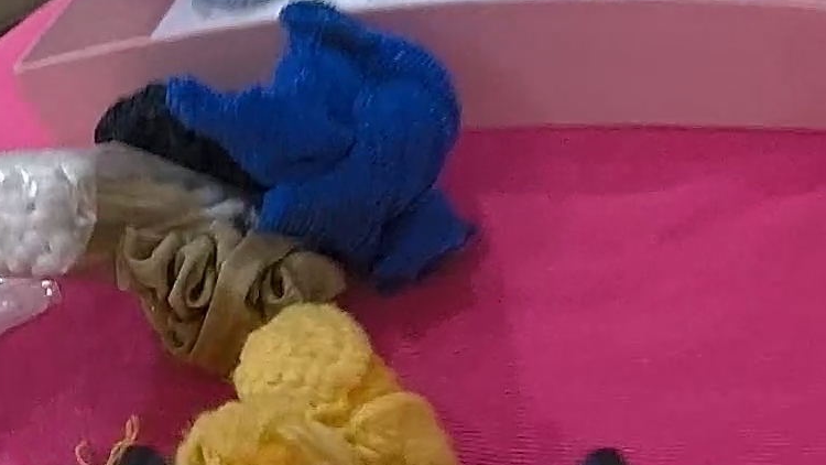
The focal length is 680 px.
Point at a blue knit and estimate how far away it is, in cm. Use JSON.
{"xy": [354, 128], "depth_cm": 15.4}
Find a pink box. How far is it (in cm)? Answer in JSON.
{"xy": [775, 58], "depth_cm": 16.3}
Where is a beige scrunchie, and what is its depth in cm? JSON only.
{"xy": [207, 287], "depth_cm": 15.3}
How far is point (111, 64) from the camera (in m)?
0.20
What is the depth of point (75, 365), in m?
0.18
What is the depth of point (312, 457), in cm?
10.5
